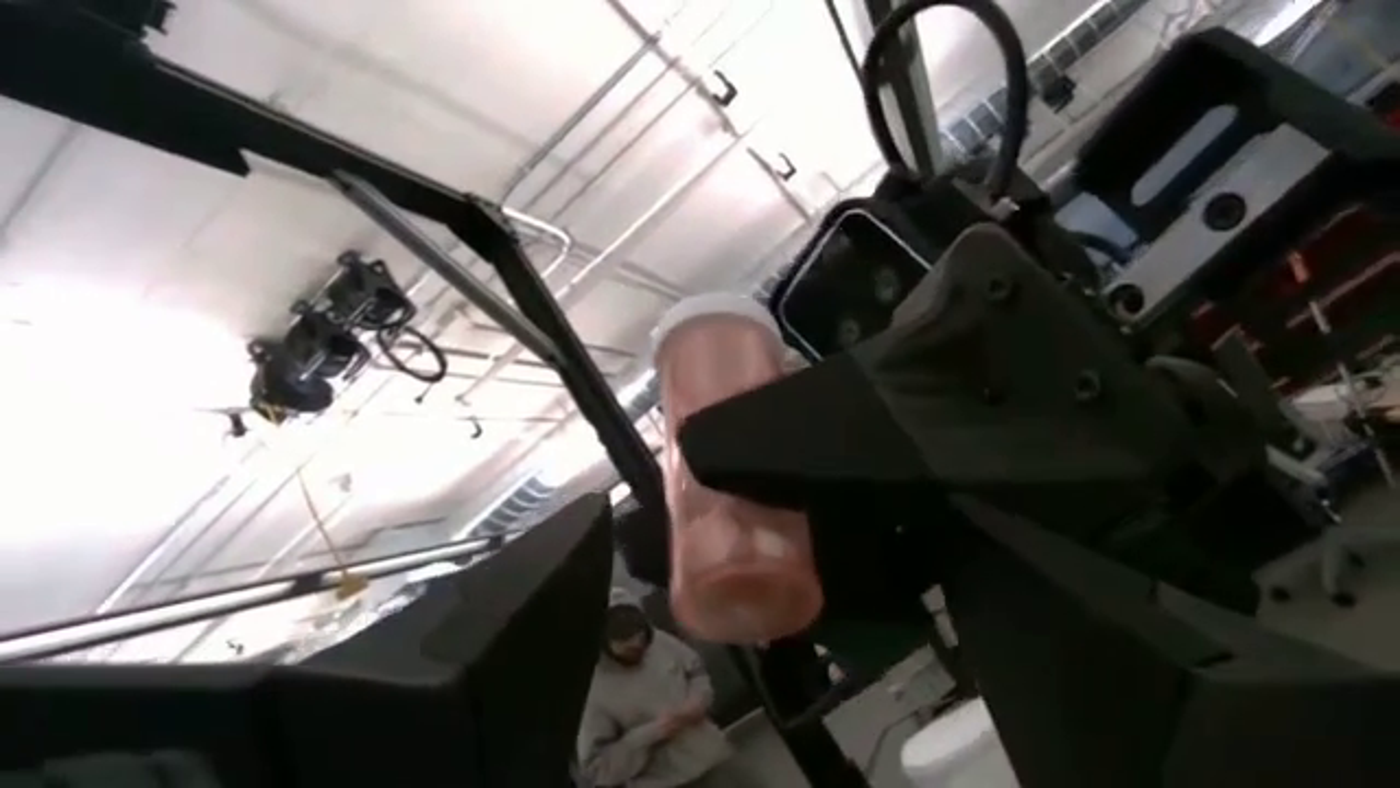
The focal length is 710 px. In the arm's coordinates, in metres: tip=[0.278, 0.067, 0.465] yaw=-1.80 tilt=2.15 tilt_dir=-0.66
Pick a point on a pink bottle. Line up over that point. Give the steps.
Pink bottle: at (747, 587)
Going straight down, the gripper lands at: (771, 517)
Error right in the picture ≈ -0.009 m
Error up in the picture ≈ 0.001 m
Picture right, in the arm's axes = (cos(yaw), sin(yaw)) = (cos(-1.80), sin(-1.80)) = (-0.227, -0.974)
Picture up, in the arm's axes = (-sin(yaw), cos(yaw)) = (0.974, -0.227)
Move = error right × picture right + error up × picture up = -0.009 × (-0.227, -0.974) + 0.001 × (0.974, -0.227) = (0.003, 0.009) m
Target = tip + move = (0.278, 0.067) + (0.003, 0.009) = (0.281, 0.076) m
Length of the move = √(0.003² + 0.009²) = 0.009 m
Lined up before moving (within 0.02 m)? 0.009 < 0.02, so yes
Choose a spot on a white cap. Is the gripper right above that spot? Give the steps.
White cap: at (707, 307)
Going straight down, the gripper lands at: (771, 517)
Error right in the picture ≈ 0.015 m (as if seen from straight overhead; perspective puts the point's pixel left of the landing spot)
Error up in the picture ≈ 0.012 m
Picture right, in the arm's axes = (cos(yaw), sin(yaw)) = (cos(-1.80), sin(-1.80)) = (-0.227, -0.974)
Picture up, in the arm's axes = (-sin(yaw), cos(yaw)) = (0.974, -0.227)
Move = error right × picture right + error up × picture up = 0.015 × (-0.227, -0.974) + 0.012 × (0.974, -0.227) = (0.008, -0.017) m
Target = tip + move = (0.278, 0.067) + (0.008, -0.017) = (0.286, 0.050) m
Length of the move = √(0.008² + (-0.017)²) = 0.019 m
Lined up (within 0.02 m)? 0.019 < 0.02, so yes
